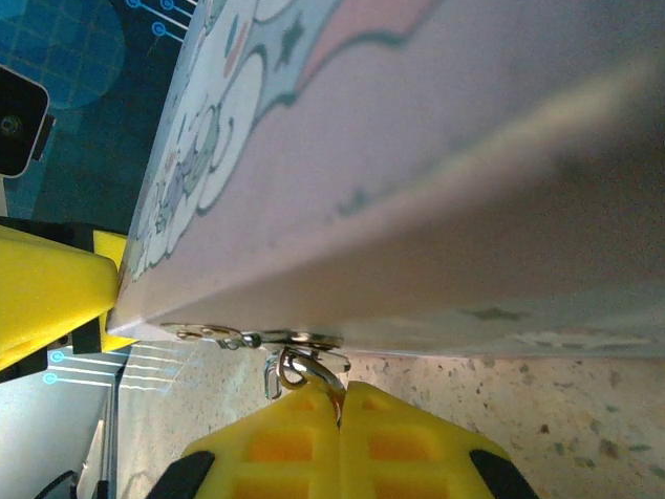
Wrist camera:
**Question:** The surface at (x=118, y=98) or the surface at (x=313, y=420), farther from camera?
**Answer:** the surface at (x=118, y=98)

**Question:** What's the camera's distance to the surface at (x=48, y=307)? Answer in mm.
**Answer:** about 113 mm

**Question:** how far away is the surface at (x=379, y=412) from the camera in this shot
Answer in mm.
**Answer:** about 77 mm

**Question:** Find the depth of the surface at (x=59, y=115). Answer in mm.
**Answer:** about 554 mm

